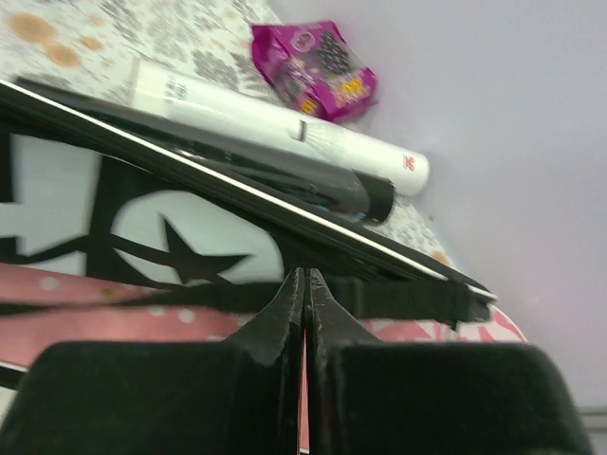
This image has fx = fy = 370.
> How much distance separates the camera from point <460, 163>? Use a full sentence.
The estimated depth of point <460, 163> from the camera is 52.7 centimeters.
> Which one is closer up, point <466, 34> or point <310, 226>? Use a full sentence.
In the depth comparison of point <466, 34> and point <310, 226>, the closer one is point <310, 226>.
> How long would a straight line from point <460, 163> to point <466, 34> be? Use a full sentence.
The estimated distance from point <466, 34> to point <460, 163> is 16.5 centimeters.
